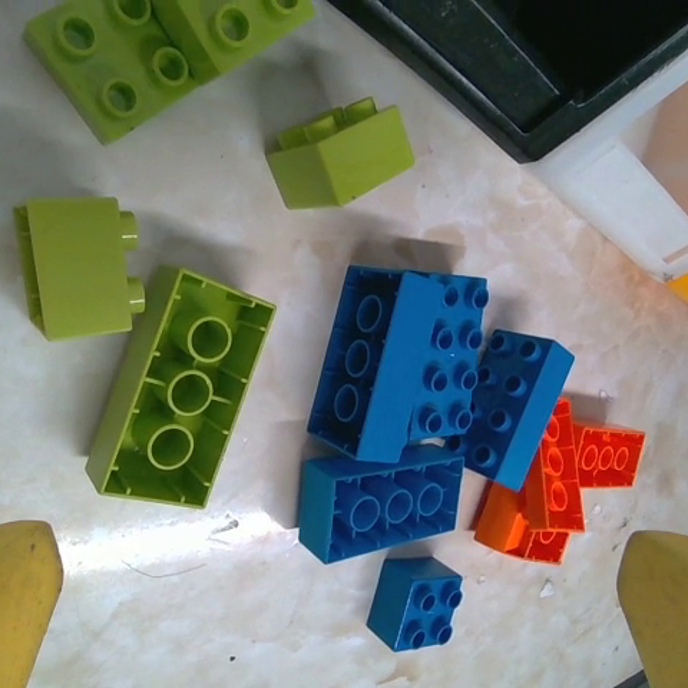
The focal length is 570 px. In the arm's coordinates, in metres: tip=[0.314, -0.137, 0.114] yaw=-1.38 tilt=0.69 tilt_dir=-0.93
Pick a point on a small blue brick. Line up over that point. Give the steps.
Small blue brick: pixel (417, 598)
Where the gripper would land: (170, 430)
Error right in the image ~ 0.099 m
Error up in the image ~ -0.090 m
Image right, in the arm's axes = (cos(yaw), sin(yaw)) = (cos(-1.38), sin(-1.38)) = (0.190, -0.982)
Image up, in the arm's axes = (-sin(yaw), cos(yaw)) = (0.982, 0.190)
Move = error right * image right + error up * image up = 0.099 * (0.190, -0.982) + (-0.090) * (0.982, 0.190) = (-0.070, -0.114) m
Target = tip + move = (0.314, -0.137) + (-0.070, -0.114) = (0.244, -0.251) m
Length of the move = sqrt((-0.070)**2 + (-0.114)**2) = 0.134 m
Lined up before moving (within 0.02 m)? 0.134 >= 0.02, so no
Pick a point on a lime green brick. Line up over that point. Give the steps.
Lime green brick: pixel (353, 149)
Where the gripper would land: (170, 430)
Error right in the image ~ 0.053 m
Error up in the image ~ 0.078 m
Image right, in the arm's axes = (cos(yaw), sin(yaw)) = (cos(-1.38), sin(-1.38)) = (0.190, -0.982)
Image up, in the arm's axes = (-sin(yaw), cos(yaw)) = (0.982, 0.190)
Move = error right * image right + error up * image up = 0.053 * (0.190, -0.982) + 0.078 * (0.982, 0.190) = (0.087, -0.037) m
Target = tip + move = (0.314, -0.137) + (0.087, -0.037) = (0.401, -0.174) m
Length of the move = sqrt(0.087**2 + (-0.037)**2) = 0.095 m
Lined up before moving (within 0.02 m)? 0.095 >= 0.02, so no
